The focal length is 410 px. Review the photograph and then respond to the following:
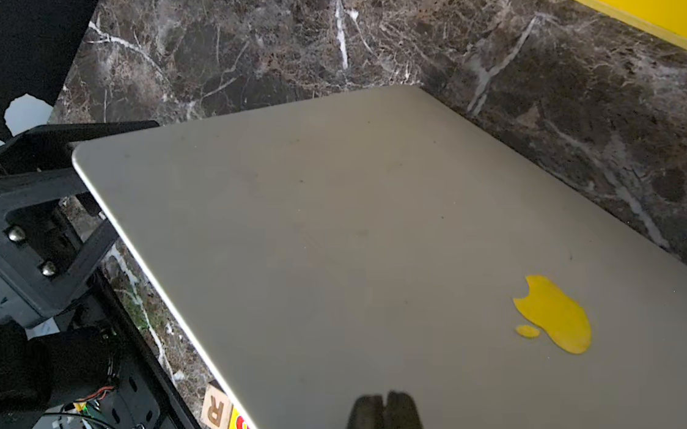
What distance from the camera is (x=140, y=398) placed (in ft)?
1.421

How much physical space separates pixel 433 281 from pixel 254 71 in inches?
11.82

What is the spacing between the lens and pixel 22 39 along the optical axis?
1.689 ft

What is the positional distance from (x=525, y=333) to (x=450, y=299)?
26 mm

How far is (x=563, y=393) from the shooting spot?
0.118 m

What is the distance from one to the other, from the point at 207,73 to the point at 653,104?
37.2cm

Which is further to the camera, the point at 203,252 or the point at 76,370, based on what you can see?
the point at 76,370

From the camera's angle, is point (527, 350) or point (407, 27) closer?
point (527, 350)

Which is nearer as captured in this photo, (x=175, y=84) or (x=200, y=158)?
(x=200, y=158)

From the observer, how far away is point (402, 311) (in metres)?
0.125

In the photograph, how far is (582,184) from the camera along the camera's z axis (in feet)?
0.778

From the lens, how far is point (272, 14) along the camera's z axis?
1.204 feet

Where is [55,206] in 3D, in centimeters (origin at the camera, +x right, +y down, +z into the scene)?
(-14.5, -0.5, 22.3)

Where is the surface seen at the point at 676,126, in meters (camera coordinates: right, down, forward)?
(0.187, -0.046, 0.212)

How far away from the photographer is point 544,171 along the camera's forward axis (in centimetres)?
24.8

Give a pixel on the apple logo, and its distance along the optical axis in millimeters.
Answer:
[557, 315], 142 millimeters

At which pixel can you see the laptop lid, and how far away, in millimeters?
[368,244], 142 millimeters

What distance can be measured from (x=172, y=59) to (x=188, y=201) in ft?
1.187

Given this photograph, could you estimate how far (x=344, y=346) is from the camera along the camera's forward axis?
4.37 inches
